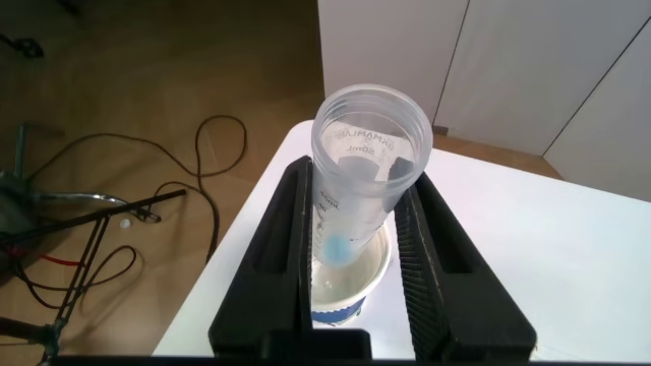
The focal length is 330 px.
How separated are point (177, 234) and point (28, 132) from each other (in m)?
1.09

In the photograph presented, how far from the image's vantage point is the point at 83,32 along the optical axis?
6.707 ft

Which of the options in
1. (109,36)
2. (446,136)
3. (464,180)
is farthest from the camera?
(109,36)

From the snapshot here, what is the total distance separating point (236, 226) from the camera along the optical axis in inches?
11.95

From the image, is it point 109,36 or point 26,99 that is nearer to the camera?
point 26,99

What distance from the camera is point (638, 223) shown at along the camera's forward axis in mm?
275

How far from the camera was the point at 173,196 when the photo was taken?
121.5cm

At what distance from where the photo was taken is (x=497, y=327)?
0.216 feet

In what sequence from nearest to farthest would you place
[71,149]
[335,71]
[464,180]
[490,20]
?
[464,180] → [490,20] → [335,71] → [71,149]

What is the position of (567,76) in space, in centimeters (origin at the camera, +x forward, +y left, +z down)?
(90.8, -69.2, -29.3)

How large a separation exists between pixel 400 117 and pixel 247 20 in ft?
6.95

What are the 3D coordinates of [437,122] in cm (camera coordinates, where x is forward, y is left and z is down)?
(120.1, -43.4, -21.7)

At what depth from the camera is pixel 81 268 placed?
98.1 centimetres

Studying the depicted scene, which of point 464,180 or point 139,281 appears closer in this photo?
point 464,180

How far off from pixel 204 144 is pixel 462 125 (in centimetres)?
103.4

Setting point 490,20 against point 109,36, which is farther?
point 109,36

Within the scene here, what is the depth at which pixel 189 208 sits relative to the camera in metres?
1.21

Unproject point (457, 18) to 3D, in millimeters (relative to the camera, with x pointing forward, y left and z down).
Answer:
(883, -373, -441)

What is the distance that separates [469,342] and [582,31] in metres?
1.05

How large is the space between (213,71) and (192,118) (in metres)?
0.34

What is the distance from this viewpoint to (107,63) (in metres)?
1.84

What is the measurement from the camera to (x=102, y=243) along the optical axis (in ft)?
3.78

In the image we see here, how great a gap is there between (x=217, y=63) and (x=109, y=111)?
58.3 centimetres
